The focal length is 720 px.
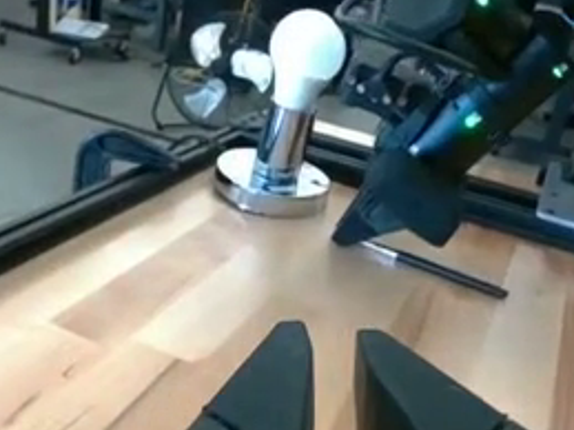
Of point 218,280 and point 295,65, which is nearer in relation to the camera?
point 218,280

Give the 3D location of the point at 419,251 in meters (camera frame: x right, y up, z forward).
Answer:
(0.100, -0.028, 0.540)

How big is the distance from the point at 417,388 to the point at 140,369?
0.293 metres

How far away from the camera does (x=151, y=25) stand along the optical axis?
4359 millimetres

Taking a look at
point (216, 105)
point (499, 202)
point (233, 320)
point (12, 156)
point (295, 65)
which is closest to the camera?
point (233, 320)

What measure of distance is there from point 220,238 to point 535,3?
0.826 feet

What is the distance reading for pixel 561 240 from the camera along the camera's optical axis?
0.590 metres

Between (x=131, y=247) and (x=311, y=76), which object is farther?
(x=311, y=76)

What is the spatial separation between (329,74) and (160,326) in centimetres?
24.9

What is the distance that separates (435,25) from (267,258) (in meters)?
0.189

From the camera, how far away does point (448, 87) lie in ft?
1.506

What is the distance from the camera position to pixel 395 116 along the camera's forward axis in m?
0.480

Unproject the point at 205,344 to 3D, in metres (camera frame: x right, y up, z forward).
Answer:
(-0.044, -0.070, 0.384)

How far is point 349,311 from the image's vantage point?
44.2 cm

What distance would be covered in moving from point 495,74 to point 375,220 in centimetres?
13.0

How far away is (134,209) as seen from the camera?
0.527m

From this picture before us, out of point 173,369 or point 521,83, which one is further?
point 521,83

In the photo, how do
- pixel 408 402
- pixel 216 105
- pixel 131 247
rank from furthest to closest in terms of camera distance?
1. pixel 216 105
2. pixel 131 247
3. pixel 408 402

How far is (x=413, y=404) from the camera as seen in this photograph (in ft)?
0.259

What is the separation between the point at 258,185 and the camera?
566 mm

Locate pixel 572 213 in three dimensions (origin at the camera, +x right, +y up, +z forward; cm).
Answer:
(24.0, 0.1, 60.4)

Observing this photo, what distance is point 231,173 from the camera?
573 millimetres

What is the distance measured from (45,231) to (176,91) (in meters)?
2.985
